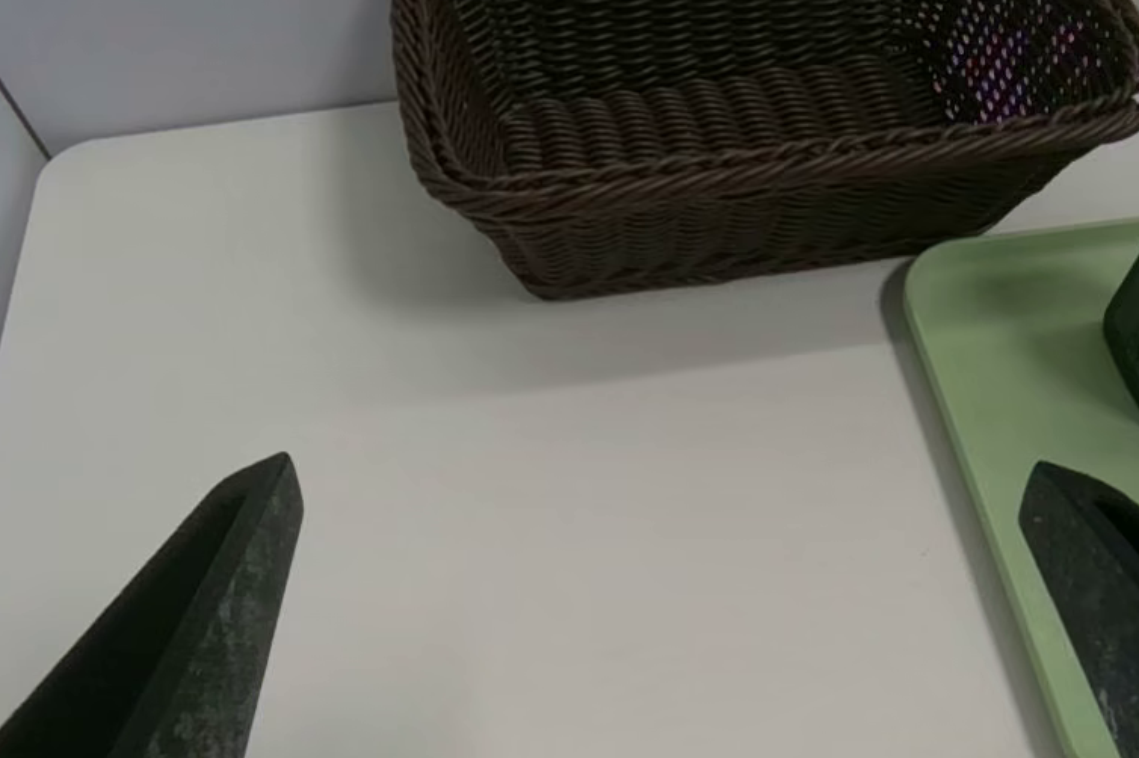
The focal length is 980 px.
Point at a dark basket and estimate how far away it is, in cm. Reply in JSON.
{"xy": [688, 124], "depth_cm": 50.5}
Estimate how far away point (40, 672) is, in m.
0.384
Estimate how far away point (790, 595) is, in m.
0.382
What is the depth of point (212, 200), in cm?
51.1
